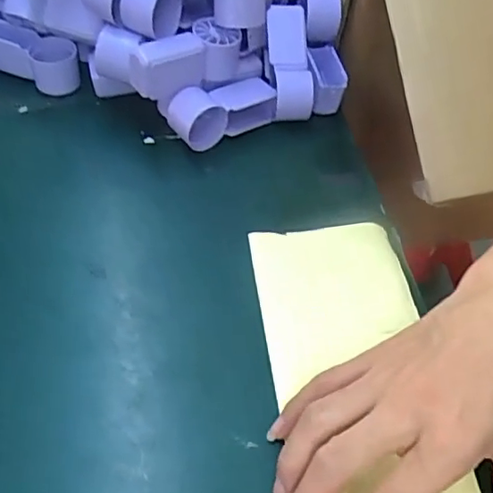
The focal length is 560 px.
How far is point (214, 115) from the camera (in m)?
0.44
